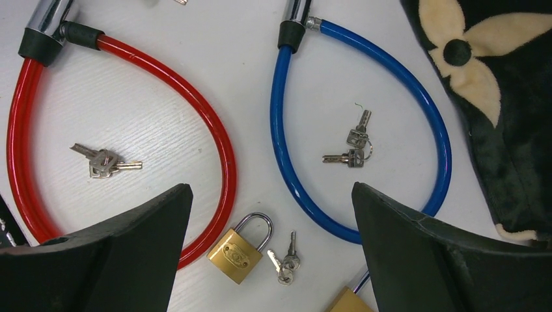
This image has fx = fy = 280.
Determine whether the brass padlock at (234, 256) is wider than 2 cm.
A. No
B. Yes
B. Yes
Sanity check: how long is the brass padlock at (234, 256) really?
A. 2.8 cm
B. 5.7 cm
B. 5.7 cm
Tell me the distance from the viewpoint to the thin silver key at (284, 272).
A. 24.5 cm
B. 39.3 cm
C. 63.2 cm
A. 24.5 cm
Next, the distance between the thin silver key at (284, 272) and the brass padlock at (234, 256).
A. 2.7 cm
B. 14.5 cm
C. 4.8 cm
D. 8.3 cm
C. 4.8 cm
